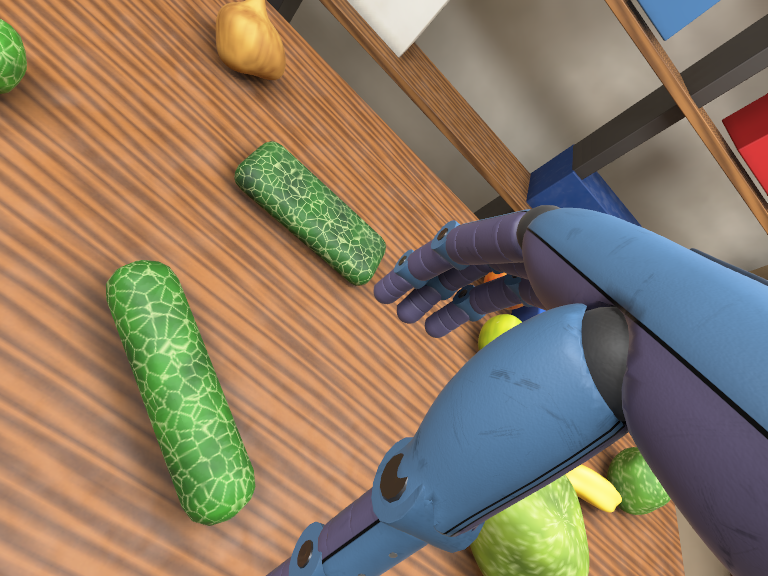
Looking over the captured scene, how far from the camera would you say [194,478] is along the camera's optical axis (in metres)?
0.396

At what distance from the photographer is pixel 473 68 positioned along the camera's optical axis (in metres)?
1.811

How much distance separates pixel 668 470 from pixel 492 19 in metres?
1.967

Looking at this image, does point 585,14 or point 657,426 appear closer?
point 657,426

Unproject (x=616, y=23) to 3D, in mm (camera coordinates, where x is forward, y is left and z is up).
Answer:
(1560, -841, 957)

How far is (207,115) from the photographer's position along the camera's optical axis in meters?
0.654

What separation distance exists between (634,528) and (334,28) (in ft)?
6.721

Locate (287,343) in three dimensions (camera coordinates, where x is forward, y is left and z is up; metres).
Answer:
(0.582, 0.130, -0.075)

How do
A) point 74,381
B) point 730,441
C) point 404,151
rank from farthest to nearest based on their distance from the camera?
point 404,151, point 74,381, point 730,441

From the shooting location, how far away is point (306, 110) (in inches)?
31.79

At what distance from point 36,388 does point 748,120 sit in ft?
5.788

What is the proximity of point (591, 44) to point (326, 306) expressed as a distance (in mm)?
1613

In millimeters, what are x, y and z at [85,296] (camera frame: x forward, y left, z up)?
(454, 314, -9)

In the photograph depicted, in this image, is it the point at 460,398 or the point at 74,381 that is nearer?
the point at 460,398

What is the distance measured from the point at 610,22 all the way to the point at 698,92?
55.1 centimetres

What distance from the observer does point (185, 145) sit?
60.8cm

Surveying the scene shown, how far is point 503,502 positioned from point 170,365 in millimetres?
399

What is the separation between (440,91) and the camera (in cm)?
150.3

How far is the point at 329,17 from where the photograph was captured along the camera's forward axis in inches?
73.06

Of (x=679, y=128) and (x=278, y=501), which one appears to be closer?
(x=278, y=501)

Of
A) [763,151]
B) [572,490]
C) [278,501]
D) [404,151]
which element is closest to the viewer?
[278,501]

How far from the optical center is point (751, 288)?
71mm

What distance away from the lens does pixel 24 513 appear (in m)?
0.361
